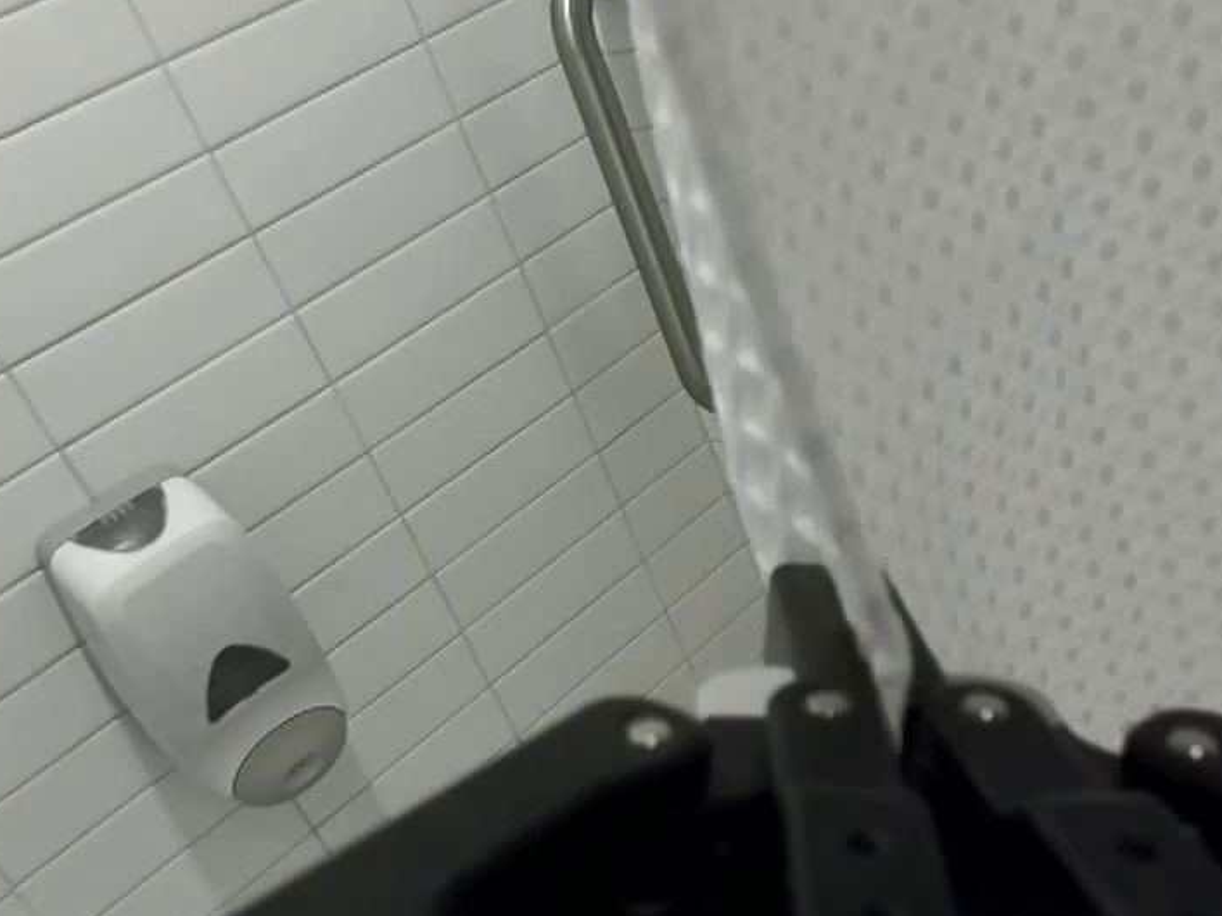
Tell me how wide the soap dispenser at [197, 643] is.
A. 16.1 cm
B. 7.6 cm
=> A
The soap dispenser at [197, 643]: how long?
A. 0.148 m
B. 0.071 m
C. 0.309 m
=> C
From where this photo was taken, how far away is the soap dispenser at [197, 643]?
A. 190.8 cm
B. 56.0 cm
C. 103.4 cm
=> C
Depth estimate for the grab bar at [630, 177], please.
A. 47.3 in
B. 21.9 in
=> A
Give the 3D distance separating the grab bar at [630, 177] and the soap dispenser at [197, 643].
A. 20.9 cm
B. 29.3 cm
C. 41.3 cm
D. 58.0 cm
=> D
